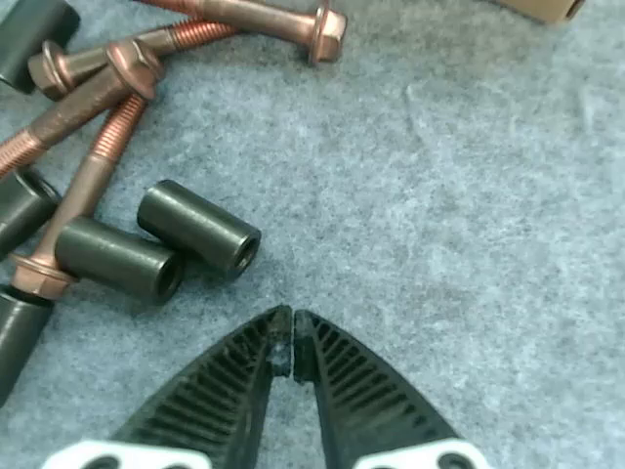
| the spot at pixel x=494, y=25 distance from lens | 148 mm |
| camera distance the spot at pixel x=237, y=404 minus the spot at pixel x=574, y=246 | -45 mm |
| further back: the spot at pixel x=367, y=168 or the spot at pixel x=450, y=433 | The spot at pixel x=367, y=168 |
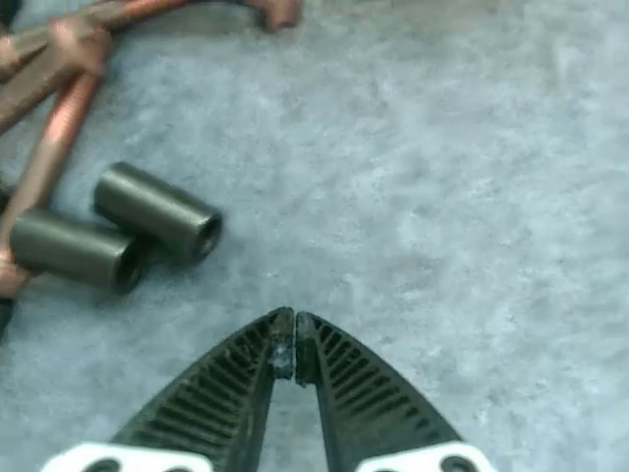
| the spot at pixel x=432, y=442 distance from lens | 81 mm |
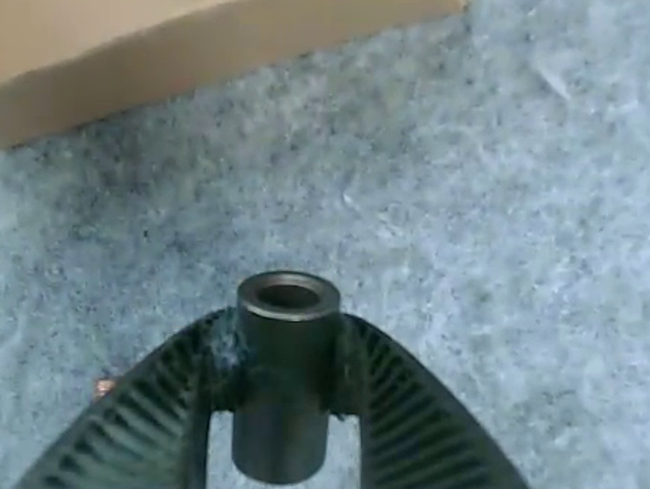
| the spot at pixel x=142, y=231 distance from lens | 187 mm |
